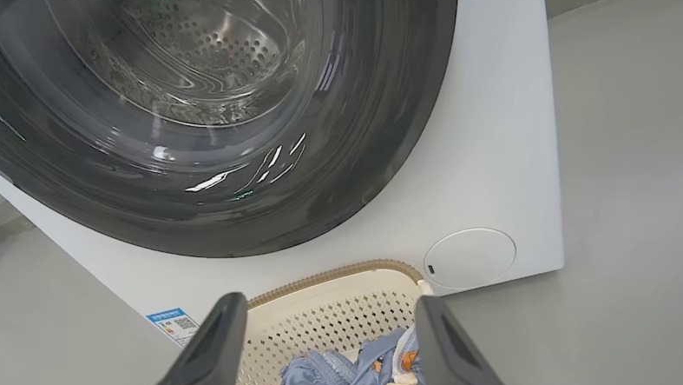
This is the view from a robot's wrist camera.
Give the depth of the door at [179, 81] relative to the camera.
17 in
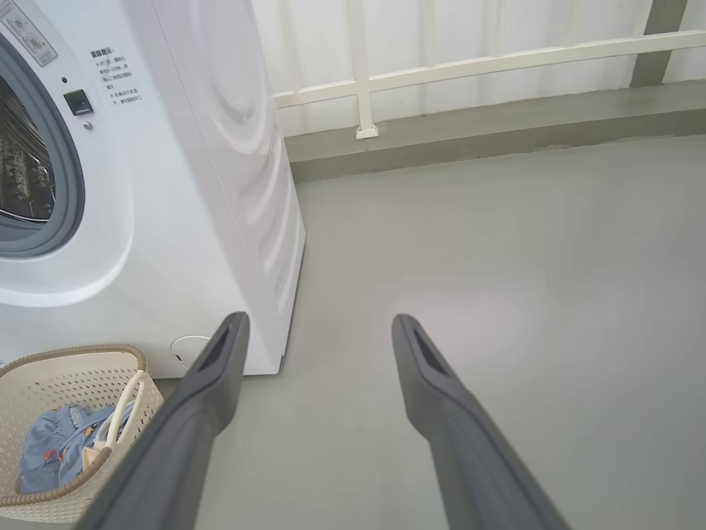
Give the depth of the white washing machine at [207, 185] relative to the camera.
15 in
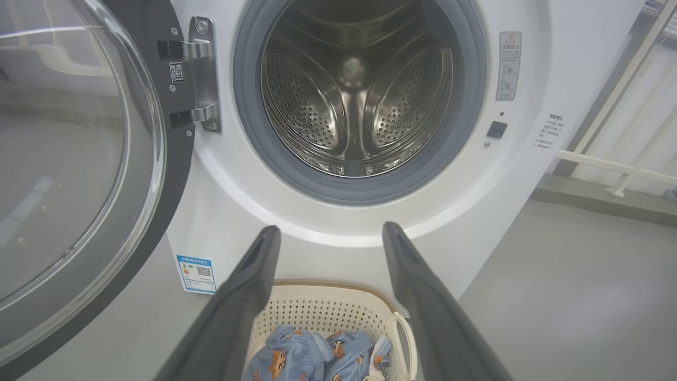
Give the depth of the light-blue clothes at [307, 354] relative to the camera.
17 in
